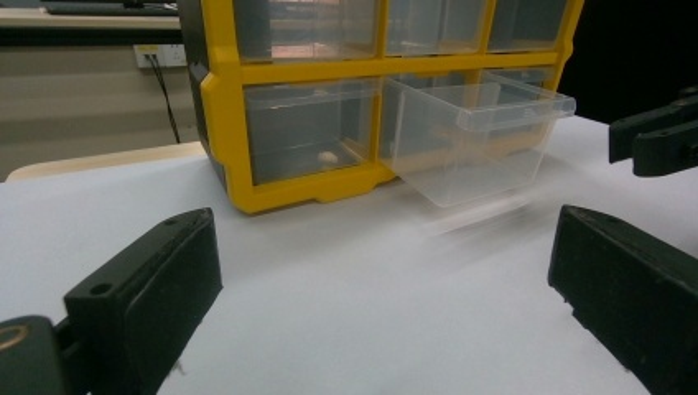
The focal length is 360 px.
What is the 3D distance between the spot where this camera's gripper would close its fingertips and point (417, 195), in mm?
242

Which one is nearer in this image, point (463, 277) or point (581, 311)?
point (581, 311)

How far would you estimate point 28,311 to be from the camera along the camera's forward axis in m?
0.207

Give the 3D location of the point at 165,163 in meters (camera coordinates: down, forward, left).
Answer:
(-0.037, 0.386, 0.199)

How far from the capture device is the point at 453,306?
0.223 metres

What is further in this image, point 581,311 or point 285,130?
point 285,130

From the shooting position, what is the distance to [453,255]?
0.267m

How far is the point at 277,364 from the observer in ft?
0.602

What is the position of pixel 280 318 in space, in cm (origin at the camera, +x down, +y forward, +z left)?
(7.1, 21.0, 4.0)

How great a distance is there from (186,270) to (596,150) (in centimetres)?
55.0

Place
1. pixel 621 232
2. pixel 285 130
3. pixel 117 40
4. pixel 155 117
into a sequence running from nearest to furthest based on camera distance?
pixel 621 232 → pixel 285 130 → pixel 117 40 → pixel 155 117

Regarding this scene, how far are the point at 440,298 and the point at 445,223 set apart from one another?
9.1cm

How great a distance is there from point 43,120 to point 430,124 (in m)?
1.184

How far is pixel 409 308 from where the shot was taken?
0.220 metres

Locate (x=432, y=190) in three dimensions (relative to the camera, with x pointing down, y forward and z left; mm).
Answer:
(-6, 290, -67)

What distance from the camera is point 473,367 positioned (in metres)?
0.186

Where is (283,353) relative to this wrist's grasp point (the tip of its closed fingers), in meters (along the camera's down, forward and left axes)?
(0.075, 0.076, 0.044)

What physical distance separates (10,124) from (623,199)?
4.459ft

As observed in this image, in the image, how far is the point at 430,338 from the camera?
201 mm

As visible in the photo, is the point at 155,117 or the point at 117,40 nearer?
the point at 117,40

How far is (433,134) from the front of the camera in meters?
0.273

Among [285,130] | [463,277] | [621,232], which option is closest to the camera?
[621,232]

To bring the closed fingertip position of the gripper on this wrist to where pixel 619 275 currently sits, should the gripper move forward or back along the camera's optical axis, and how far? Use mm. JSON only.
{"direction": "back", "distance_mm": 46}

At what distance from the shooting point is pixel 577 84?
1.038 m

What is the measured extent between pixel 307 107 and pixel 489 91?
0.184 m

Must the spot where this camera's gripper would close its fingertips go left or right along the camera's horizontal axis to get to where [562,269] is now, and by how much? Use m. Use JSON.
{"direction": "right", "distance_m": 0.041}

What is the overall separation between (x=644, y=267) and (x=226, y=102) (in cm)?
24.0
